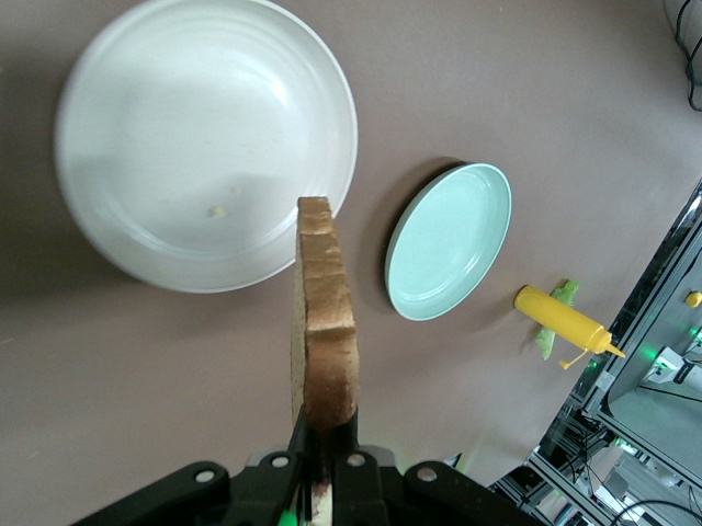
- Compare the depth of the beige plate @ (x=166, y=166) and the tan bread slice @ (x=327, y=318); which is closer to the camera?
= tan bread slice
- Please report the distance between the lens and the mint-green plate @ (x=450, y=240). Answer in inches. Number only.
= 20.6
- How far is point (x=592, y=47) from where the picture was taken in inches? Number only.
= 20.7
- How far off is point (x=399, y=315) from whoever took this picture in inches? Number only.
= 21.3
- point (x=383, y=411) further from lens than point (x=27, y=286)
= Yes.
